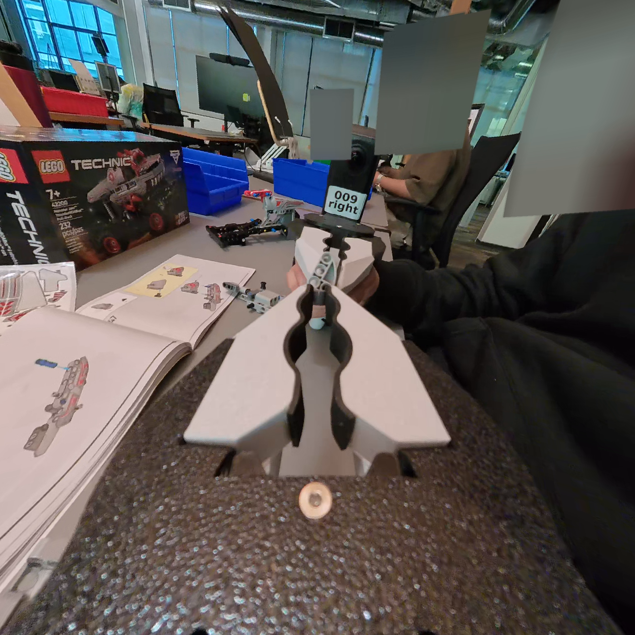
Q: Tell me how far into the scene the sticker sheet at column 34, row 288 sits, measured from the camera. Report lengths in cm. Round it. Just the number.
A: 29
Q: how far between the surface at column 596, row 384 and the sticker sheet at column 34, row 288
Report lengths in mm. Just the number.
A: 524
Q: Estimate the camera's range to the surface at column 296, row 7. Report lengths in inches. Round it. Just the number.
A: 187
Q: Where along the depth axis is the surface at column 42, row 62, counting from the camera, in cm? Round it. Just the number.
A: 494
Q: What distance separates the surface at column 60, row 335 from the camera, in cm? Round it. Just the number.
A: 22
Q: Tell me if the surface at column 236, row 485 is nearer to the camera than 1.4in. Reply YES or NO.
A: NO.
